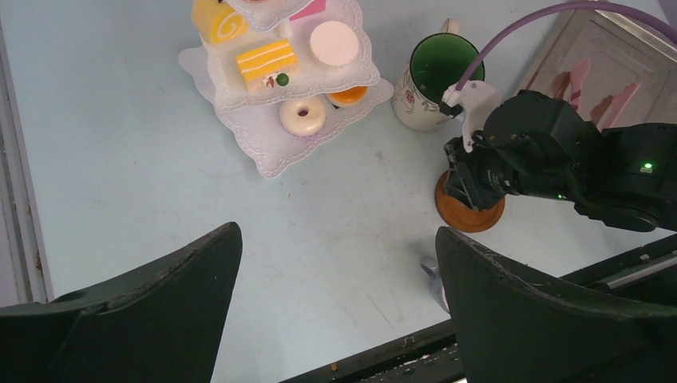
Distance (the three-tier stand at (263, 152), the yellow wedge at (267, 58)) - 16.0 cm
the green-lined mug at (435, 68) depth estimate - 49.2 cm
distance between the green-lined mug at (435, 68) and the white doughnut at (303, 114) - 20.3 cm
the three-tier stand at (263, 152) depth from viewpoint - 51.0 cm
